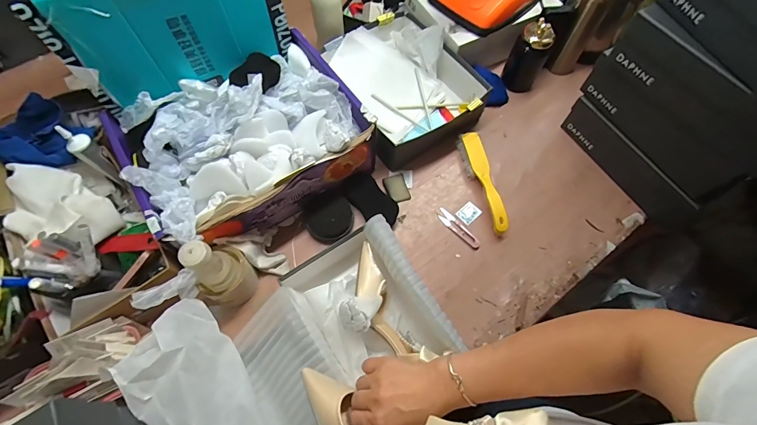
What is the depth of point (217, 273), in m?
0.555
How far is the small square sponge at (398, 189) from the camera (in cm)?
76.1
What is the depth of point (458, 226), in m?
0.726
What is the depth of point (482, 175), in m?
0.732
